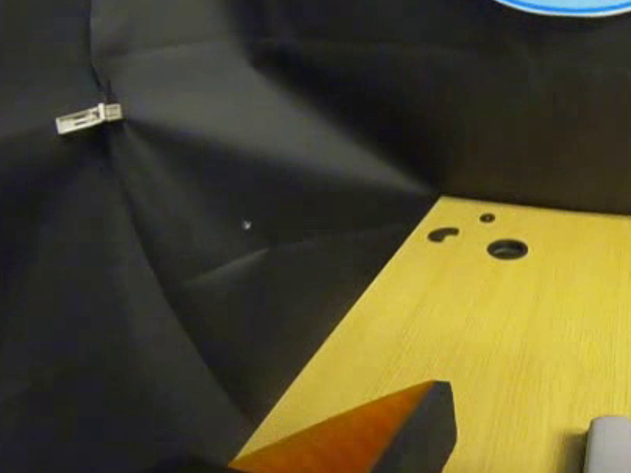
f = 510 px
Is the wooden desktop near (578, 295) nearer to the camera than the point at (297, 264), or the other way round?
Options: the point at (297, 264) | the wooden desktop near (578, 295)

the wooden desktop near (578, 295)

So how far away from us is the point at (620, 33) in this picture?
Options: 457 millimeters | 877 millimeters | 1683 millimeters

457 millimeters

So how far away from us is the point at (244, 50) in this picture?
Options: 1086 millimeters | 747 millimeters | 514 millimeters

747 millimeters

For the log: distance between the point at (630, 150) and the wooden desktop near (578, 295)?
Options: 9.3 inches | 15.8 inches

9.3 inches

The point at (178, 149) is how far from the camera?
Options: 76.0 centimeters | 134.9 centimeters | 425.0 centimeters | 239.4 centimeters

76.0 centimeters

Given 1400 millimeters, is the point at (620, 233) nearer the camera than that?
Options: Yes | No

Yes

